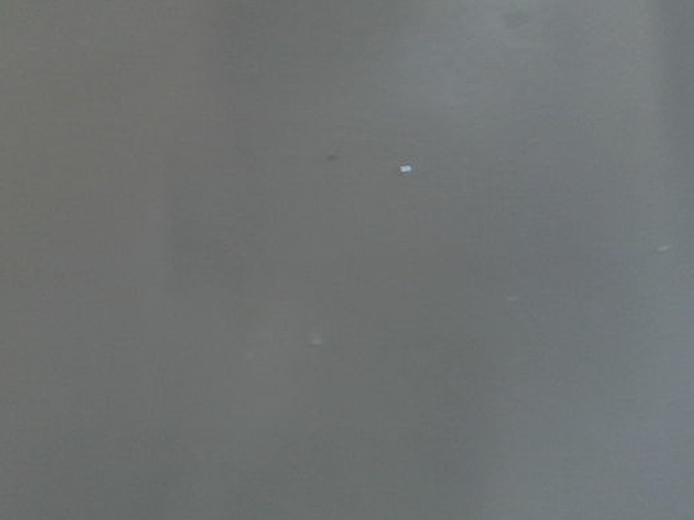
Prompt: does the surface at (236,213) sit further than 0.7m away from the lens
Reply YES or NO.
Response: NO

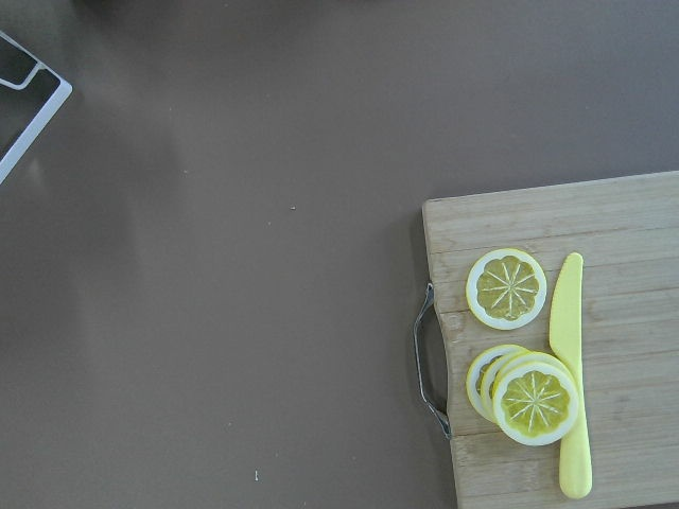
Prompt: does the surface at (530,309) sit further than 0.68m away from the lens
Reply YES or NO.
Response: NO

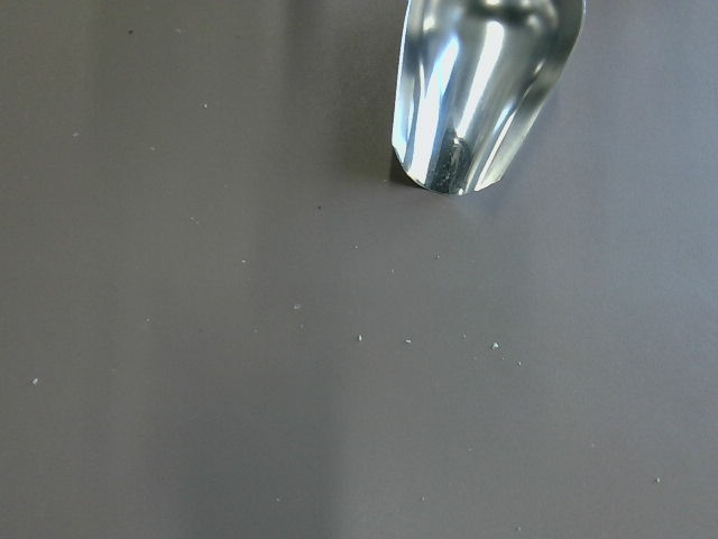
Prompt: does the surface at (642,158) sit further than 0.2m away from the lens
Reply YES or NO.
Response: YES

